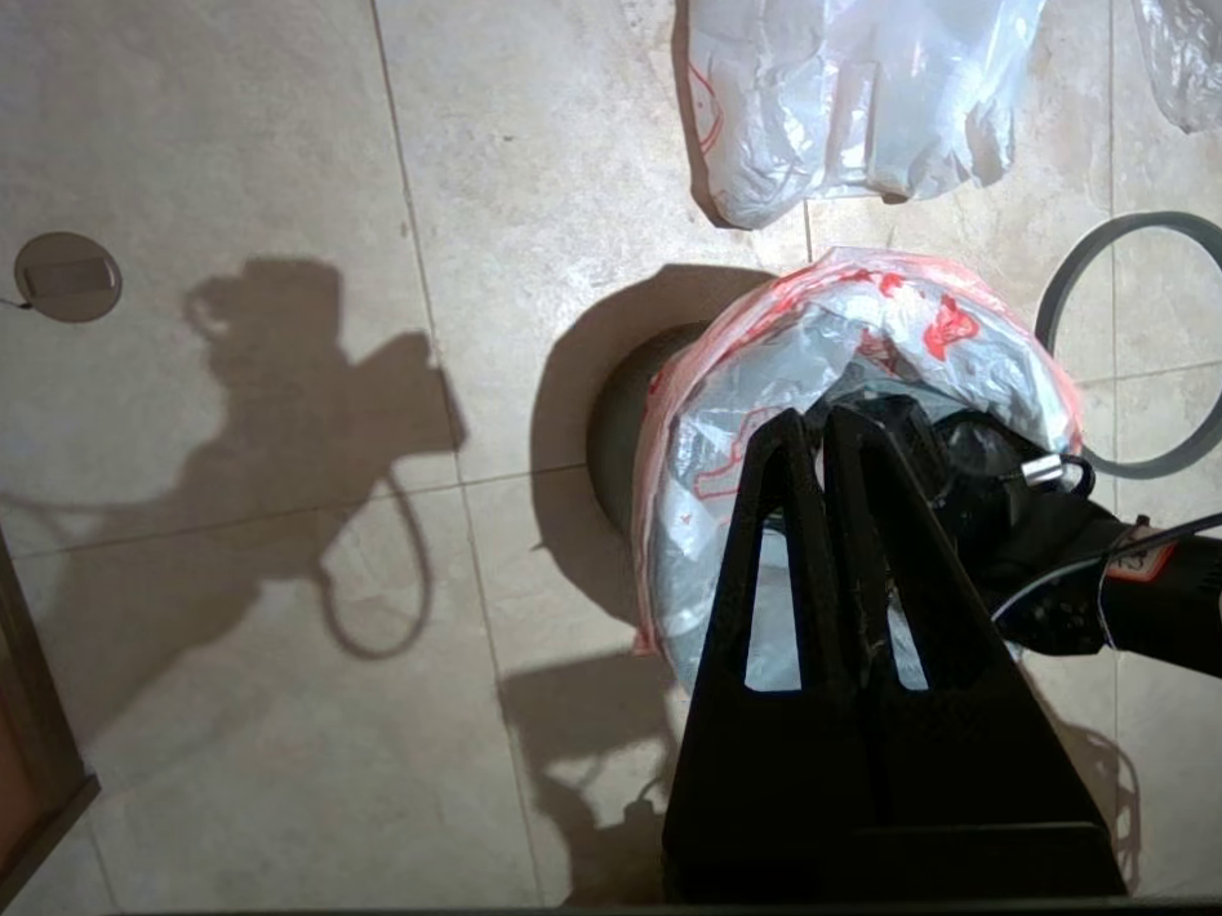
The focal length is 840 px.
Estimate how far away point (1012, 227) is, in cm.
73.6
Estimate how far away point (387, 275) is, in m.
0.636
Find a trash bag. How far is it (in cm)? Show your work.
Position in the image: (852, 90)
Edge pixels: (693, 113), (1016, 113)
Span in pixels = 1016 - 693 = 323 px
True span ≈ 23.6 cm
Distance = focal length * true span / span in pixels = 840 * 23.6 / 323 = 61.4 cm
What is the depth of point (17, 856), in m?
0.570
